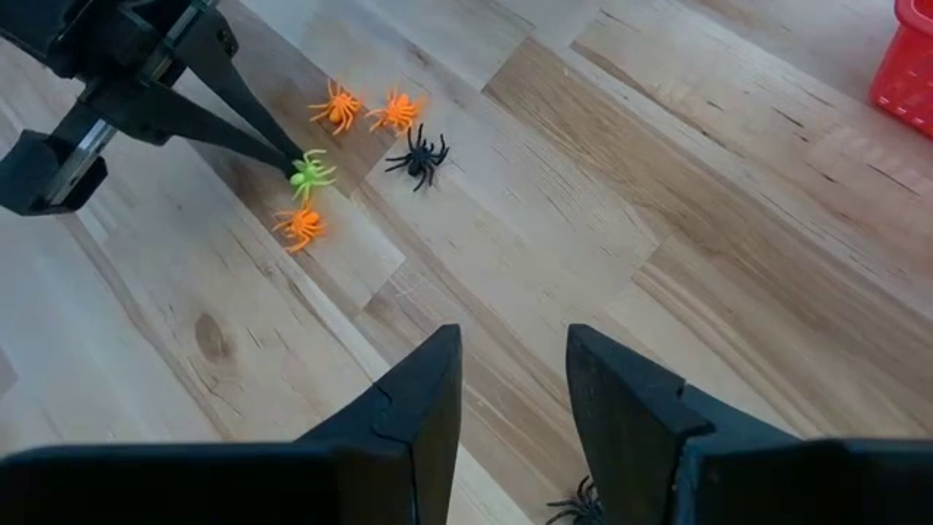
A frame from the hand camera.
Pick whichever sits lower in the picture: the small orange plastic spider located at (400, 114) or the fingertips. the fingertips
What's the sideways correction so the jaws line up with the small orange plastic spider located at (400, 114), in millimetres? left by 51 millimetres
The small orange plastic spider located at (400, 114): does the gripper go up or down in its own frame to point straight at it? up
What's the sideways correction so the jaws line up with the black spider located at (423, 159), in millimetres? left by 37 millimetres
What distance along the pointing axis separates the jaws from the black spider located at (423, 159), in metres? about 0.153 metres
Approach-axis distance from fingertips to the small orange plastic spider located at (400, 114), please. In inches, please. about 6.7 inches
